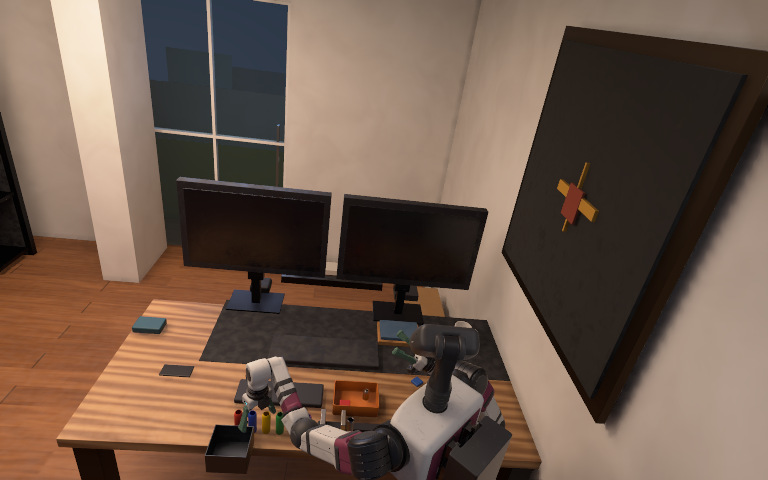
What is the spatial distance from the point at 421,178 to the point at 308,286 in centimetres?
137.8

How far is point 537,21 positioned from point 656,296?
165.7cm

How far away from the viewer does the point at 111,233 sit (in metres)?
3.472

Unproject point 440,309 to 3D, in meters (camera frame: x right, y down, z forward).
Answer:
(0.420, 0.516, 3.354)

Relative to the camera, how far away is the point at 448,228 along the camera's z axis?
7.454 feet

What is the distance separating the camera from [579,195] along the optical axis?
1.539 m

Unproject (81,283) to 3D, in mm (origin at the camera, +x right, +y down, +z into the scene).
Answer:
(-2405, 346, 3590)

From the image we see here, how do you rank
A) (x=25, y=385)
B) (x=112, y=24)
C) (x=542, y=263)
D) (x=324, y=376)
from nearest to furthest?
(x=542, y=263), (x=324, y=376), (x=25, y=385), (x=112, y=24)

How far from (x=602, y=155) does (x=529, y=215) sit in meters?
0.551

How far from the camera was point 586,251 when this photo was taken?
149.4cm

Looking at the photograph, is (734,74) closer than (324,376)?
Yes

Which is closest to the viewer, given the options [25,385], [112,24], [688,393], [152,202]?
[688,393]

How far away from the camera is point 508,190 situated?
8.022 feet

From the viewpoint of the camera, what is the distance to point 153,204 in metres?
3.822

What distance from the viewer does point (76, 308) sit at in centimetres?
332.6

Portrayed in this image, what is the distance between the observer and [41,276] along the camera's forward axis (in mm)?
3603

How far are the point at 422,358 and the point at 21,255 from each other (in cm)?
376.9

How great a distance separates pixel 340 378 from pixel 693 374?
138.3 cm

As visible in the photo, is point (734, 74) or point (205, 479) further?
point (205, 479)

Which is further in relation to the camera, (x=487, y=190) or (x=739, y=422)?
(x=487, y=190)

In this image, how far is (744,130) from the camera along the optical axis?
962 mm

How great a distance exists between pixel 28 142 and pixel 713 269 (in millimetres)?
4632

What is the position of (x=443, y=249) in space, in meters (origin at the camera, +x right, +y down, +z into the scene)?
(0.307, 0.049, 2.328)
